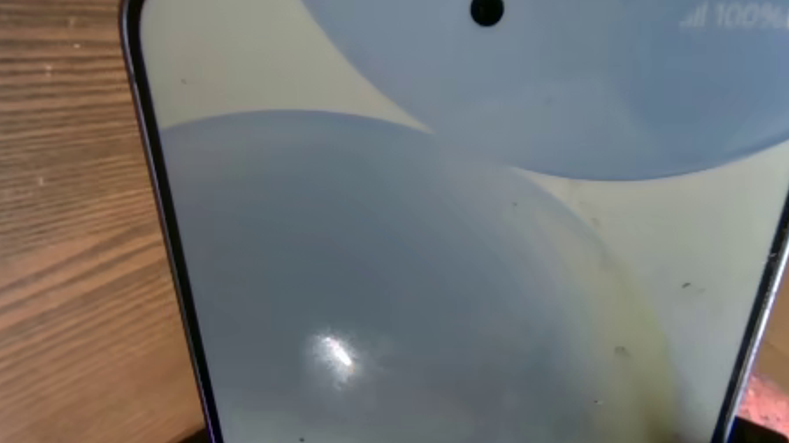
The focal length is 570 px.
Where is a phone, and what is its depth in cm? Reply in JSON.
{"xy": [484, 157], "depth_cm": 7.0}
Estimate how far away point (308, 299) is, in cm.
8.0
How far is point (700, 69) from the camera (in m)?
0.06
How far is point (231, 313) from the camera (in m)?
0.08
